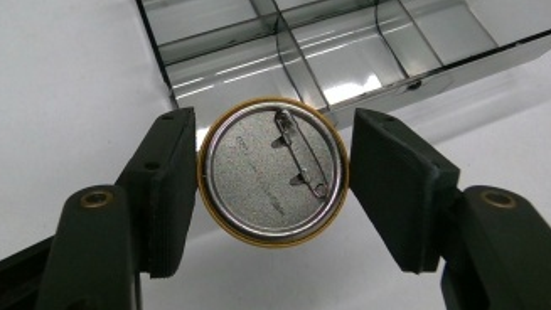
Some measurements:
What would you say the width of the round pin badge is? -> 4.0 centimeters.
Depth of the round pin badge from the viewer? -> 9.9 centimeters.
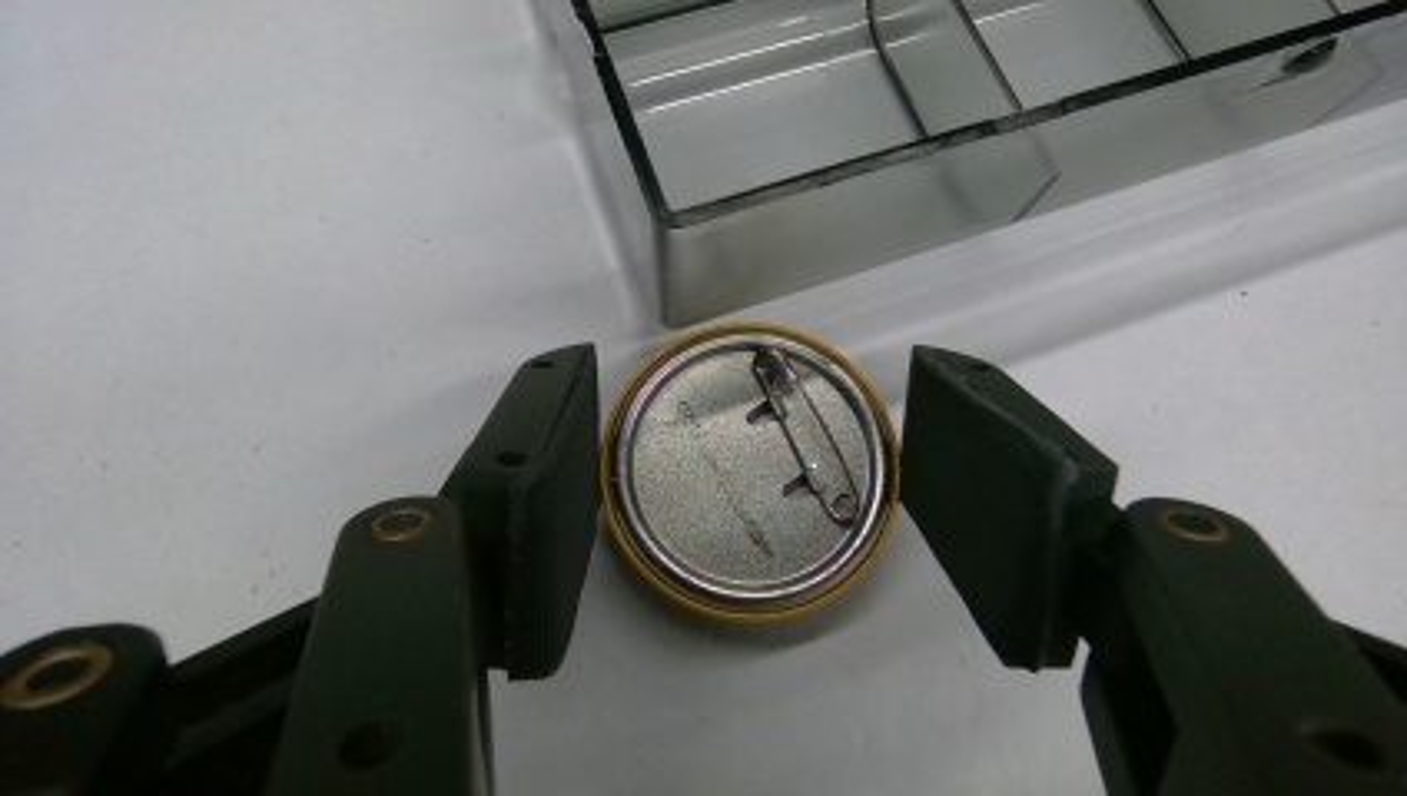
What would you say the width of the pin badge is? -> 4.0 centimeters.
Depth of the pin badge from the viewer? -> 9.8 centimeters.
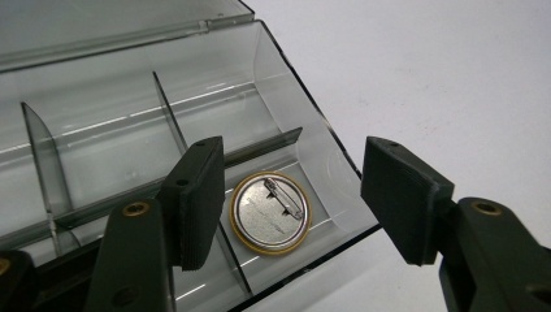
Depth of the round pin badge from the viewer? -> 15.3 centimeters.
